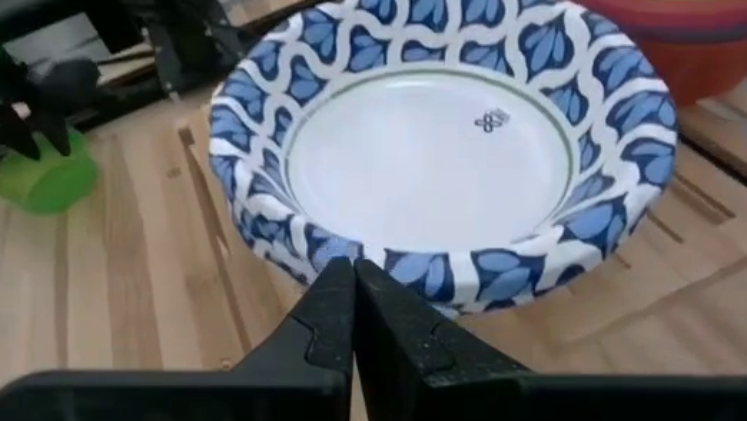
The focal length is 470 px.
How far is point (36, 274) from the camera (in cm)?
50.9
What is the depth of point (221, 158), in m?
0.184
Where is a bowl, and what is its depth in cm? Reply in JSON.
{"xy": [441, 145], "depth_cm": 23.0}
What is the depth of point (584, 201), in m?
0.169
